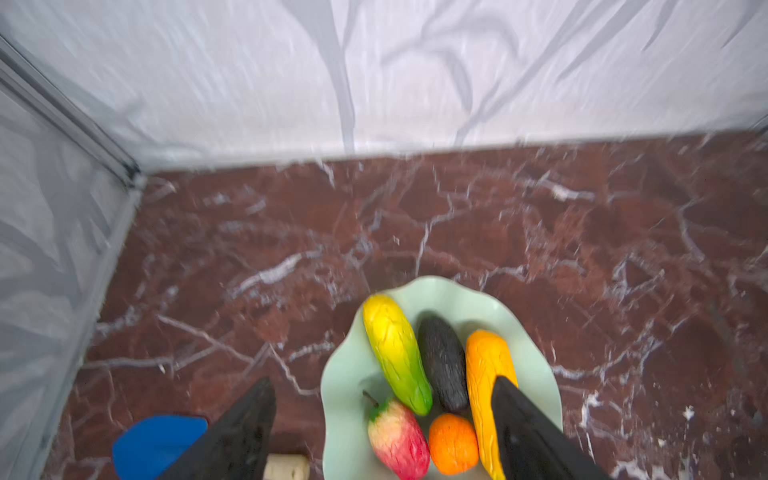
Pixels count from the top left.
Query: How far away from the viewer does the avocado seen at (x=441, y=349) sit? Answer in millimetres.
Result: 283
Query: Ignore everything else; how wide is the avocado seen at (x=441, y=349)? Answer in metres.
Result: 0.044
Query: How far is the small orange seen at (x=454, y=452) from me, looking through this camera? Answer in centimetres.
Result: 25.1
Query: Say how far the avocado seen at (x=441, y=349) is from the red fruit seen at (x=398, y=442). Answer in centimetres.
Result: 9.0
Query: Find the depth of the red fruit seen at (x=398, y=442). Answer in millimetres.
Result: 251
